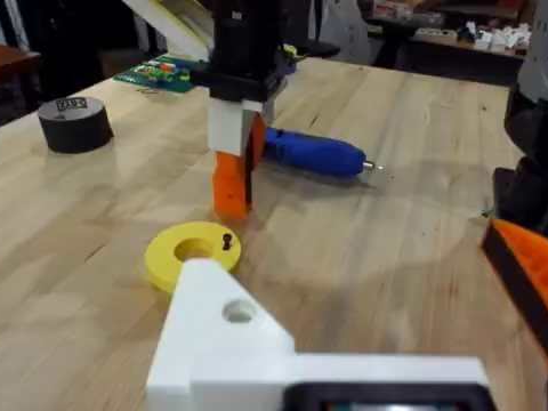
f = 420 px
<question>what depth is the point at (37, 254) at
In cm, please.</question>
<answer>Approx. 41.3 centimetres.</answer>
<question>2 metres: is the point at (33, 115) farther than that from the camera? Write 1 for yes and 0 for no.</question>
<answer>0</answer>
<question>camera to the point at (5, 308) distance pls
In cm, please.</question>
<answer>Approx. 35.7 centimetres.</answer>
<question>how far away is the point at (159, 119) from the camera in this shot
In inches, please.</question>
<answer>Approx. 26.5 inches.</answer>
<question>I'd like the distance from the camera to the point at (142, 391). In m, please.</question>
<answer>Approx. 0.299 metres.</answer>
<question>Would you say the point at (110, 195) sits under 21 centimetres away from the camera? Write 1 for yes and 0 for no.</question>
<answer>0</answer>
